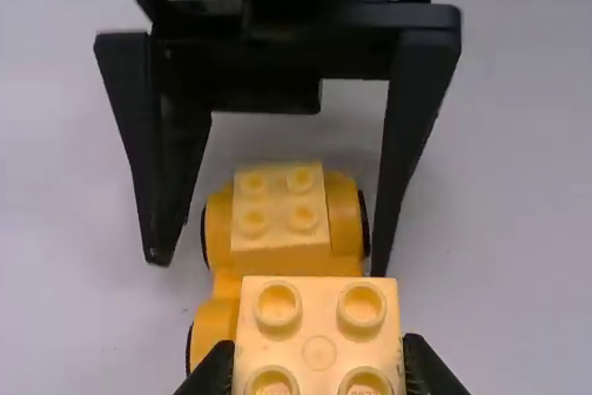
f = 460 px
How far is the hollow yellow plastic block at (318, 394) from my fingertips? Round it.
About 1 cm
